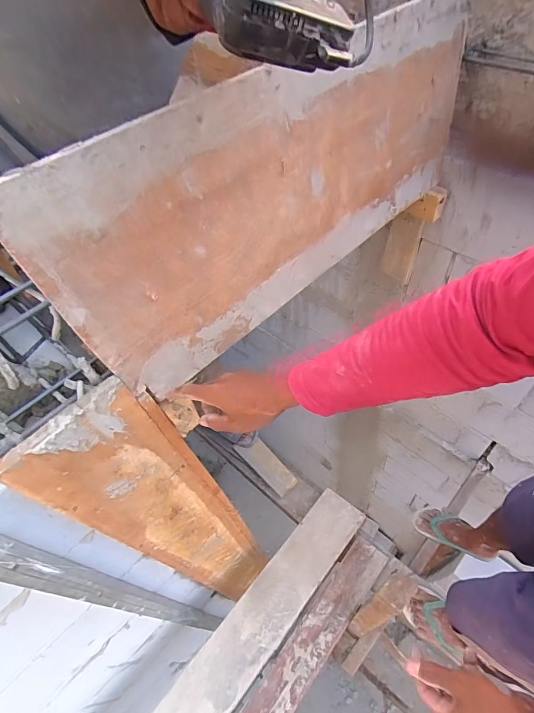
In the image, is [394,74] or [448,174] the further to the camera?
[448,174]

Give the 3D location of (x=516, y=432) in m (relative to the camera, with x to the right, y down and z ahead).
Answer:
(0.803, 0.247, 1.110)

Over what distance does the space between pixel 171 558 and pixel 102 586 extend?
175 millimetres

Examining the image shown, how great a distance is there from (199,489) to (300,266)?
47.5 cm

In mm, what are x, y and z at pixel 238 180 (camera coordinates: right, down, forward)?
(-30, -210, 481)

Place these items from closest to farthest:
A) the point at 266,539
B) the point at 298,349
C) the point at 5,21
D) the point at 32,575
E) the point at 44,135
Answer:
the point at 5,21, the point at 32,575, the point at 44,135, the point at 298,349, the point at 266,539

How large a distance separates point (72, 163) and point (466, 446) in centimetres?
144.5

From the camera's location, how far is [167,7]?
0.361 metres

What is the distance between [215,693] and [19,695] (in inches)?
17.82

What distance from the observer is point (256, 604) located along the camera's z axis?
3.308ft

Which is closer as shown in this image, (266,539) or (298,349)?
(298,349)

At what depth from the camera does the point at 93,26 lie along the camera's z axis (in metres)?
0.463

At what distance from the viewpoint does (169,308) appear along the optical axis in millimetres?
498

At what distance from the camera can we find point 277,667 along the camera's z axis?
92.4 centimetres

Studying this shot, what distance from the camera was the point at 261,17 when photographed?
10.12 inches

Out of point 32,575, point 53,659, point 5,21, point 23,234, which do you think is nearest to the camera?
point 23,234

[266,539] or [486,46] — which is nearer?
[486,46]

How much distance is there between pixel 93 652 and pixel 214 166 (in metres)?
1.012

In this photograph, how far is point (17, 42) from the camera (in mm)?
454

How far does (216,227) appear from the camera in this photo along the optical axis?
491mm

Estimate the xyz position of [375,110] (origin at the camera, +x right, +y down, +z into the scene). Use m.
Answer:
(0.172, -0.375, 0.600)

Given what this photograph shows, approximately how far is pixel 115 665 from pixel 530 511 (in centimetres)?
109.6

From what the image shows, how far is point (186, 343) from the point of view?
0.543 metres
